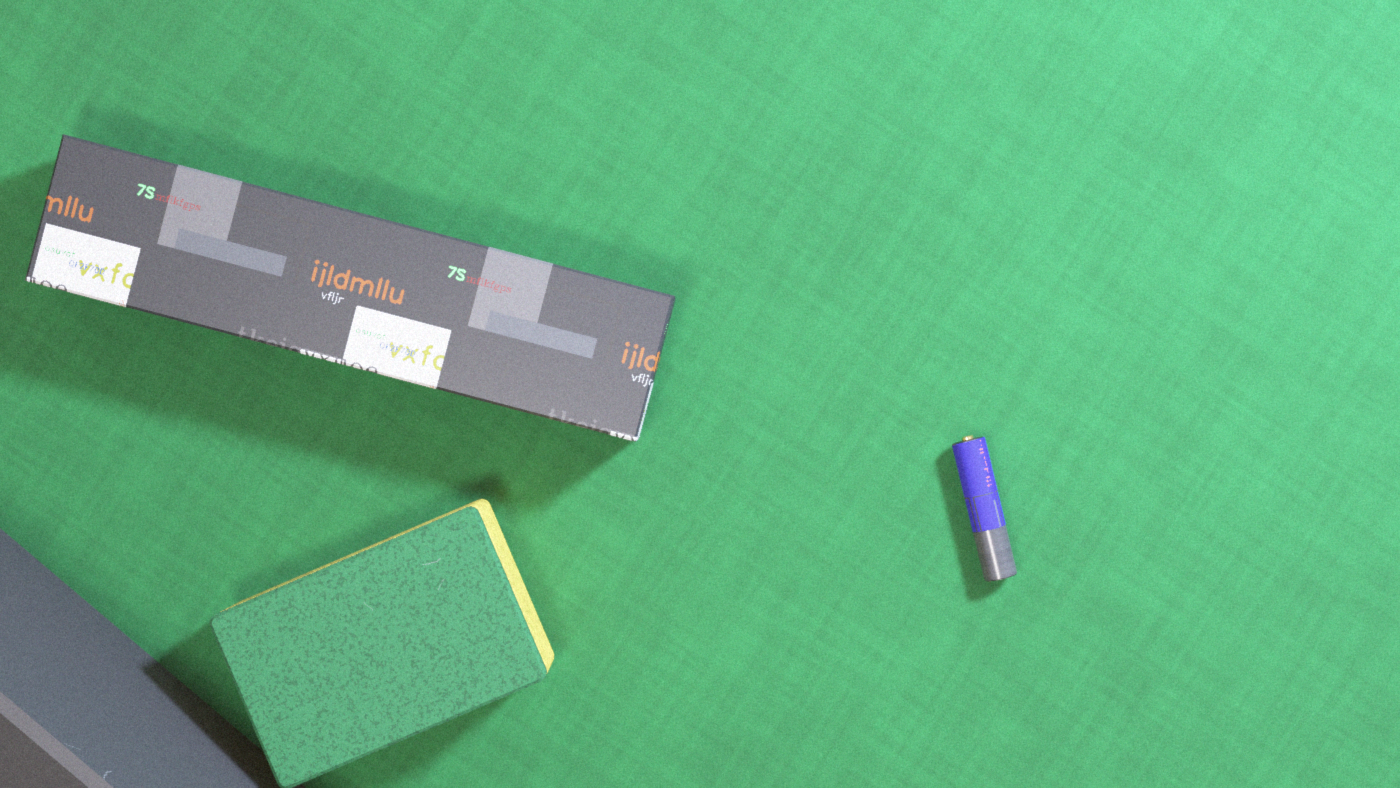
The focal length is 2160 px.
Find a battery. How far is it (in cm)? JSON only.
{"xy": [984, 508], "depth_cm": 66.6}
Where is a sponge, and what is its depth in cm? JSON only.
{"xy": [383, 644], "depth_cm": 63.8}
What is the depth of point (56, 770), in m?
0.675
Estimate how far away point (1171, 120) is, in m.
0.675
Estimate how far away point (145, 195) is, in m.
0.641
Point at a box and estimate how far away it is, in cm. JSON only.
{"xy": [350, 288], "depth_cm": 64.1}
